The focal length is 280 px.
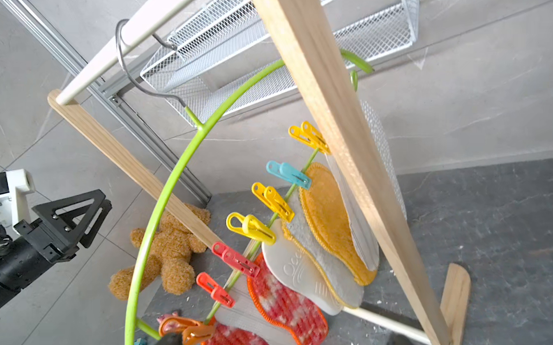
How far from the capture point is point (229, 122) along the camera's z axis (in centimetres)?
70.2

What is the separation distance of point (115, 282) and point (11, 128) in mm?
394

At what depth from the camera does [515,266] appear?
14.35 inches

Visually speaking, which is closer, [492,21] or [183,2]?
[183,2]

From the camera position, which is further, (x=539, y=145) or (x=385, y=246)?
(x=539, y=145)

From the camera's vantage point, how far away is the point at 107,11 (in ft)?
2.00

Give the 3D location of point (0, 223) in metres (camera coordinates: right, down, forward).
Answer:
(-0.367, 0.065, 0.379)

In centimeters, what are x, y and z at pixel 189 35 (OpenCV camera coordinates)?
(-16.2, -23.7, 53.7)

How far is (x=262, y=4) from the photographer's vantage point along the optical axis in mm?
118

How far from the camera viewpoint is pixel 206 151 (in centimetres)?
82.8

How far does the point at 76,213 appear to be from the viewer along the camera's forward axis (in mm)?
396

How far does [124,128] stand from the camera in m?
0.83

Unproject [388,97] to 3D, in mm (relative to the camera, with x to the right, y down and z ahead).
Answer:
(200, -124, 495)

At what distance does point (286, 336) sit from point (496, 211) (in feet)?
1.24

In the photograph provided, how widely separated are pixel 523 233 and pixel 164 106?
2.616 feet

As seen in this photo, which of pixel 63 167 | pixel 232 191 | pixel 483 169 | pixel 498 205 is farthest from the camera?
pixel 232 191

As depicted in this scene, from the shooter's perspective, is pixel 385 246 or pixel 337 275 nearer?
pixel 385 246

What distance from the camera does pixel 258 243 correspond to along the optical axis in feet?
1.04

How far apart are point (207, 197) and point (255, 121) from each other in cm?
41.3

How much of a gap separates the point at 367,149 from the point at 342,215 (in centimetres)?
20.6

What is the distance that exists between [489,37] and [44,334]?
1001 millimetres

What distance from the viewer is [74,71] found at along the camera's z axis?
2.457 feet

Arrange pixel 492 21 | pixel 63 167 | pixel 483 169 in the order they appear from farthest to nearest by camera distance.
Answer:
pixel 63 167 → pixel 483 169 → pixel 492 21
